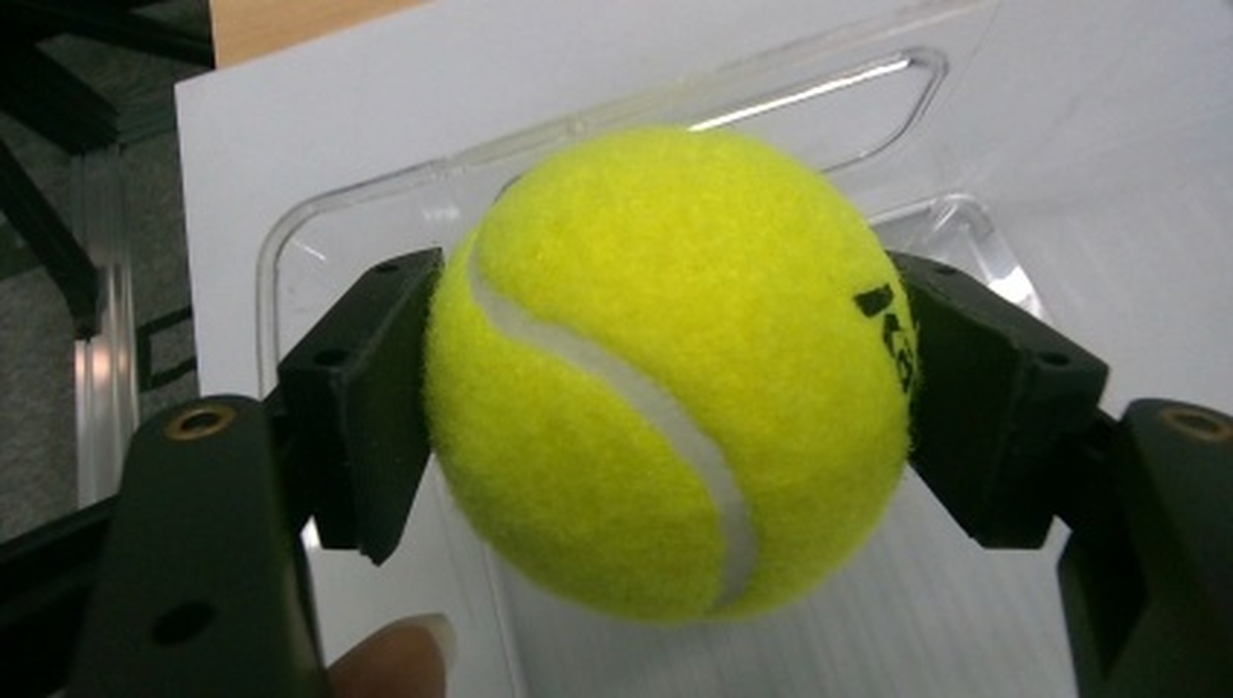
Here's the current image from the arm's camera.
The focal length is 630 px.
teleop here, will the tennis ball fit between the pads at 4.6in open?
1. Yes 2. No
1

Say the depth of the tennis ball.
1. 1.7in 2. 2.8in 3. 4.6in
2

